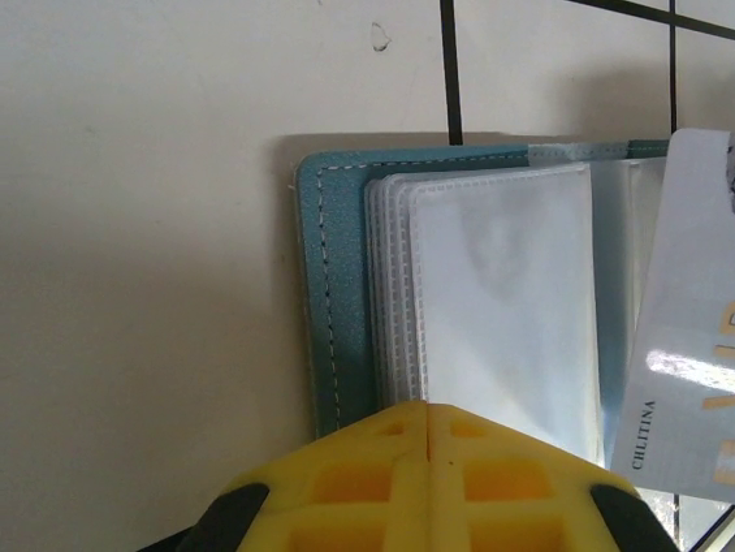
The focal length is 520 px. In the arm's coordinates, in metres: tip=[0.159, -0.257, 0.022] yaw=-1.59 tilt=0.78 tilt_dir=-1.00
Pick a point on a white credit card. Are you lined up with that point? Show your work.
White credit card: at (727, 357)
Spot straight below the gripper: (377, 407)
Offset right in the image ≈ 0.073 m
Offset up in the image ≈ 0.005 m
Image right, in the arm's axes = (cos(yaw), sin(yaw)) = (cos(-1.59), sin(-1.59)) = (-0.019, -1.000)
Image up, in the arm's axes = (-sin(yaw), cos(yaw)) = (1.000, -0.019)
Move = offset right × image right + offset up × image up = 0.073 × (-0.019, -1.000) + 0.005 × (1.000, -0.019) = (0.004, -0.073) m
Goal = tip + move = (0.159, -0.257) + (0.004, -0.073) = (0.163, -0.330) m
Length of the move = √(0.004² + (-0.073)²) = 0.073 m
Lined up (within 0.02 m)? 0.073 ≥ 0.02, so no
